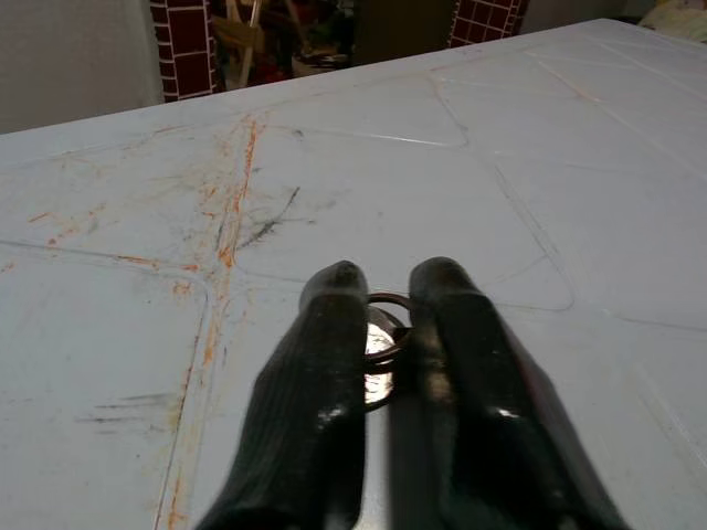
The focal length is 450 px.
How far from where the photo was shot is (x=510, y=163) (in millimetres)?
218

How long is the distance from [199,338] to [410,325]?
5.6 centimetres

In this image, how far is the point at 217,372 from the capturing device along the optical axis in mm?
106

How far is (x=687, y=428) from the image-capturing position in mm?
108

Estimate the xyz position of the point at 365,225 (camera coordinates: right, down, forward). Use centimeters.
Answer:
(0.4, -1.3, 16.1)

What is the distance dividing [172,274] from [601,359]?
12.4 cm

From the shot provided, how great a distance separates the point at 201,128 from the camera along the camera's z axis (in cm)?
20.8

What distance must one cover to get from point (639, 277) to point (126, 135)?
8.38 inches

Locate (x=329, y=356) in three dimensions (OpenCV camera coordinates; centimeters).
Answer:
(-0.4, 1.6, 7.4)

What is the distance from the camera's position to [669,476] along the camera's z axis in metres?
0.098

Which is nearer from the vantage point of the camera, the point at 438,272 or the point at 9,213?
the point at 438,272

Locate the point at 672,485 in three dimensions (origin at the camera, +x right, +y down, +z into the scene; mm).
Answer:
(68, 48, 97)

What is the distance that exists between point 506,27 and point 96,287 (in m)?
1.234

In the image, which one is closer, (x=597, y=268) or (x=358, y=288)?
(x=358, y=288)

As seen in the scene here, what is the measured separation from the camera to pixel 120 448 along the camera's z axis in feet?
0.294

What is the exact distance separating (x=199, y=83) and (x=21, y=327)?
548 millimetres

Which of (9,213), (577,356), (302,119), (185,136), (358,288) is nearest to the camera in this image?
(358,288)

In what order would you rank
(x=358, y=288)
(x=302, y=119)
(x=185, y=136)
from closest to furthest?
(x=358, y=288), (x=185, y=136), (x=302, y=119)

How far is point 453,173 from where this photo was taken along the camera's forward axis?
20.2cm

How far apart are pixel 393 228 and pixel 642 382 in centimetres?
8.8

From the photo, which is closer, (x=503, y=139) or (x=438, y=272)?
(x=438, y=272)

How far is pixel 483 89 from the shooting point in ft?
1.005

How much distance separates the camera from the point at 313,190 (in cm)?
17.6
